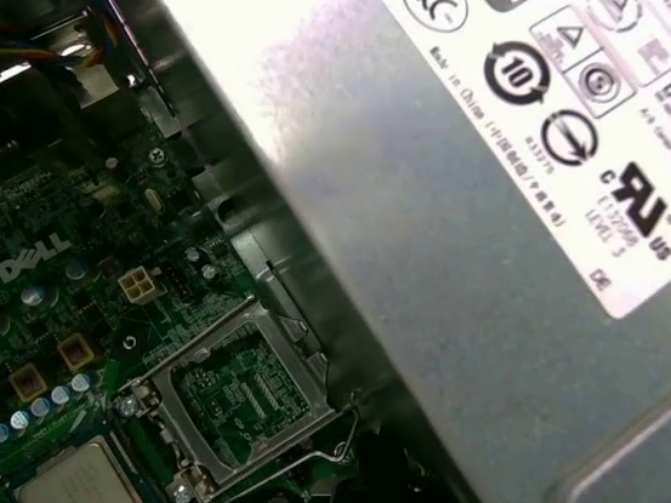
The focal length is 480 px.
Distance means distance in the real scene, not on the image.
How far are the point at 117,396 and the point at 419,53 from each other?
0.547 ft

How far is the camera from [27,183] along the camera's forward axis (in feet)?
0.603

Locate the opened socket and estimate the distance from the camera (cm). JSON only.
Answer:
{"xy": [243, 406], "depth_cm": 17.4}

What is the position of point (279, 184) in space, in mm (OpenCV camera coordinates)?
(-5, -6, 44)

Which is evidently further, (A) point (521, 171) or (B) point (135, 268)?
(B) point (135, 268)

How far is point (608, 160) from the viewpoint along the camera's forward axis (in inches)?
1.82

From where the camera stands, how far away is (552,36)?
4.8 centimetres

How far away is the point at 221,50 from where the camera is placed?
4.6 centimetres

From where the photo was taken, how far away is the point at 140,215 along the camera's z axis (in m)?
0.184

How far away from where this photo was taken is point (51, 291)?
0.580 ft

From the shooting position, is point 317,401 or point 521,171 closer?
point 521,171

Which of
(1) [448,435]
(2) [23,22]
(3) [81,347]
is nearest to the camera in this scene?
(1) [448,435]

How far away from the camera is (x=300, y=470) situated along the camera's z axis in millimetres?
171

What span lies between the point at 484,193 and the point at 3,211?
194 millimetres

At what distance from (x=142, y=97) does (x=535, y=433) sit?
19.4cm

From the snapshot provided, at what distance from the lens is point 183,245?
183 mm

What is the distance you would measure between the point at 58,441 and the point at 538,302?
0.585ft

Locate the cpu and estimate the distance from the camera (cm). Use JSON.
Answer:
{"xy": [77, 495], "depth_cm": 16.1}

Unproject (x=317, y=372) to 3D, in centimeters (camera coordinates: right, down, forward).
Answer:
(-0.7, 4.6, 17.9)
